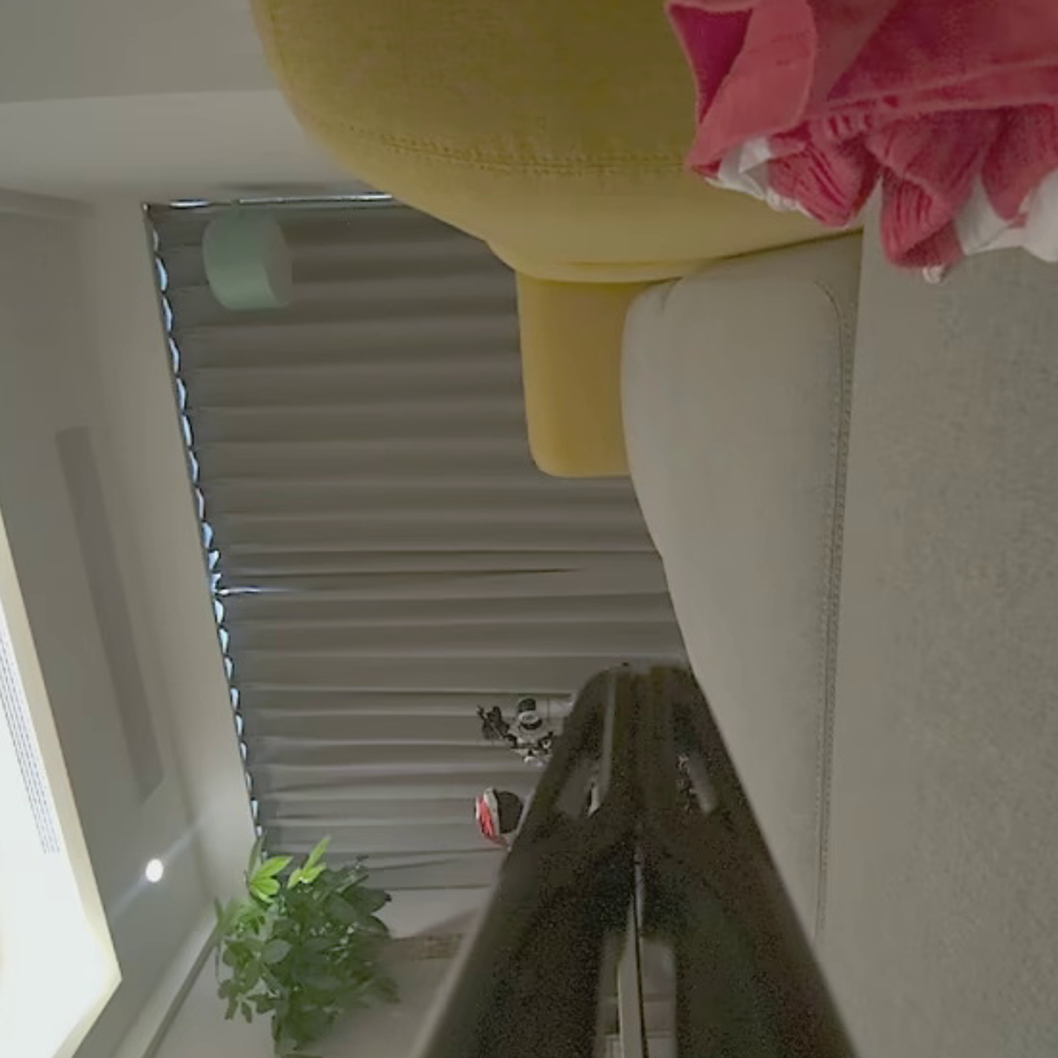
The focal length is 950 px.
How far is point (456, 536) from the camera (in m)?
3.949
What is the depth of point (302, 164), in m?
2.616
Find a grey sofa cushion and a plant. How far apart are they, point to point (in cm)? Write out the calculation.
Grey sofa cushion: pixel (770, 573), depth ≈ 71.3 cm
Plant: pixel (300, 928), depth ≈ 358.4 cm
Gap in the image plane ≈ 180.6 cm
Depth gap = 358.4 − 71.3 = 287.1 cm
Total distance = √(gap in the image plane² + depth gap²) = √(180.6² + 287.1²) = 339.2 cm
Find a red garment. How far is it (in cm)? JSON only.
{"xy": [959, 16], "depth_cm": 13.7}
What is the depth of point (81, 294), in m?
3.570
